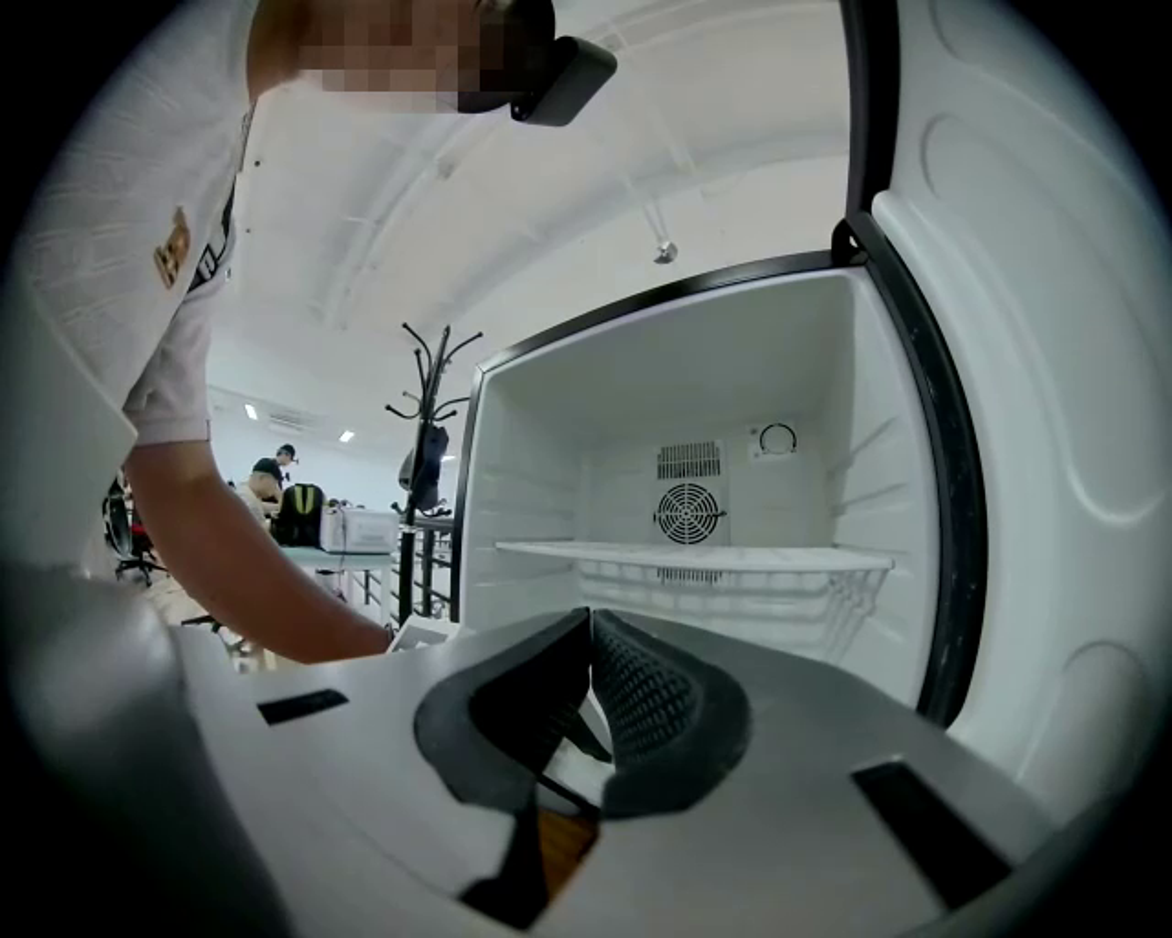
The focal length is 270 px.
Width of the round fan vent at pixel x=689, y=513 greater than 40mm? Answer: yep
Give the depth of the coat rack at pixel x=429, y=414 relative to the camera. Use a full sentence. Answer: The depth of the coat rack at pixel x=429, y=414 is 918mm.
Camera-to-round fan vent at pixel x=689, y=513 range? Use a full sentence. Answer: The camera's distance to the round fan vent at pixel x=689, y=513 comes out to 359mm.
